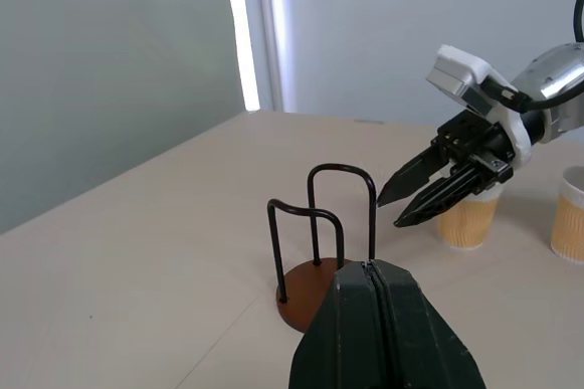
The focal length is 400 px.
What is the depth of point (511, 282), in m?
0.383
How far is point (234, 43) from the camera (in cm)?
91.9
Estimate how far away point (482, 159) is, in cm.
30.2
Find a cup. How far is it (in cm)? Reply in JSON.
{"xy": [463, 226], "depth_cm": 41.5}
